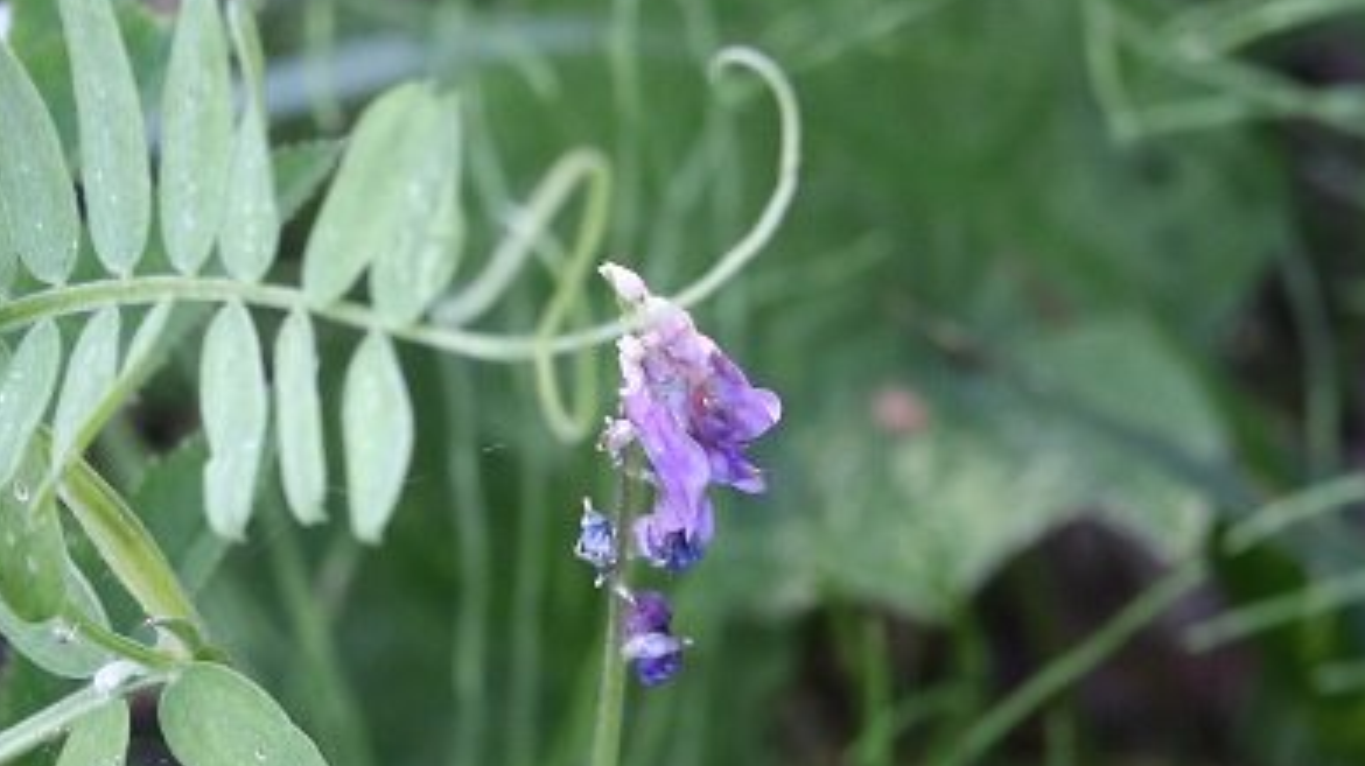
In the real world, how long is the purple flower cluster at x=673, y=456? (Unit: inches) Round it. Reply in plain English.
In the real world, the longest dimension of the purple flower cluster at x=673, y=456 is about 1 inch.
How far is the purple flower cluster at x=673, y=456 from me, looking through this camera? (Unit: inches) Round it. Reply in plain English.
As far as I can tell, the purple flower cluster at x=673, y=456 is 12 inches from the camera.
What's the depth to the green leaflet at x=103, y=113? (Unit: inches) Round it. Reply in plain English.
Along the camera's viewing axis, the green leaflet at x=103, y=113 is 13 inches out.
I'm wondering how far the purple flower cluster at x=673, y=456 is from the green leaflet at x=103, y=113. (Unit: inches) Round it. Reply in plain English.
In the real scene, the green leaflet at x=103, y=113 and the purple flower cluster at x=673, y=456 are separated by 2 inches, point to point.
